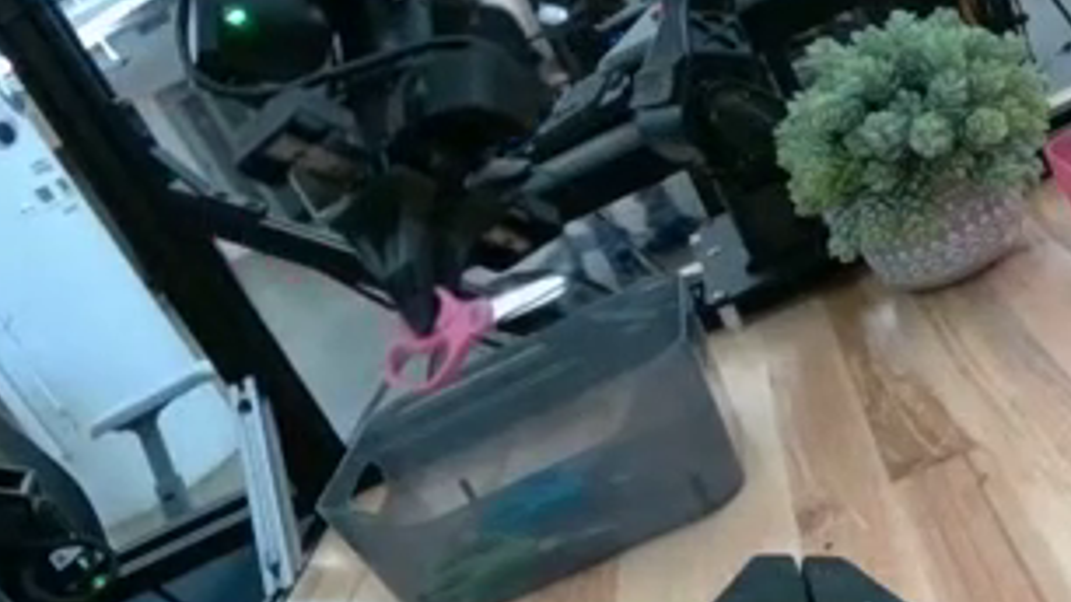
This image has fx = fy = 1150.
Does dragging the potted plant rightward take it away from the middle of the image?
Yes.
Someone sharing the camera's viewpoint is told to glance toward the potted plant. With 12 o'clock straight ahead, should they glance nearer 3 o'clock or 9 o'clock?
3 o'clock.
